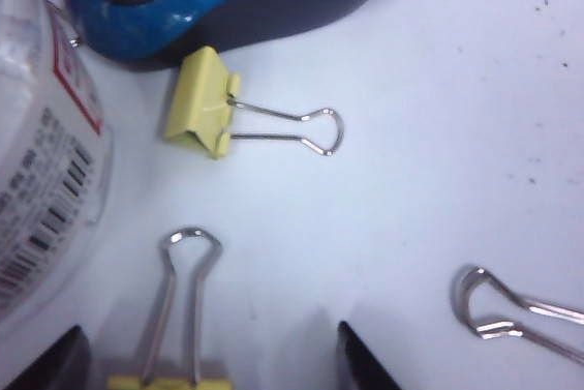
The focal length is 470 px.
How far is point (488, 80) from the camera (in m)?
0.142
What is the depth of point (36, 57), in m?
0.086
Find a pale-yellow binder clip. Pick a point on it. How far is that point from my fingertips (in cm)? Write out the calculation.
Where the fingertips would meet: pixel (215, 330), depth ≈ 9.6 cm
Pale-yellow binder clip: pixel (204, 105), depth ≈ 12.4 cm
Ahead = object depth − fingertip depth = 12.4 − 9.6 = 2.8 cm
Right of the fingertips ≈ -0.6 cm
Down from the fingertips ≈ -4.8 cm
Straight-line distance = √(ahead² + right² + down²) = √(2.8² + (-0.6)² + (-4.8)²) = 5.6 cm
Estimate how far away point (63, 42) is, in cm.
9.9
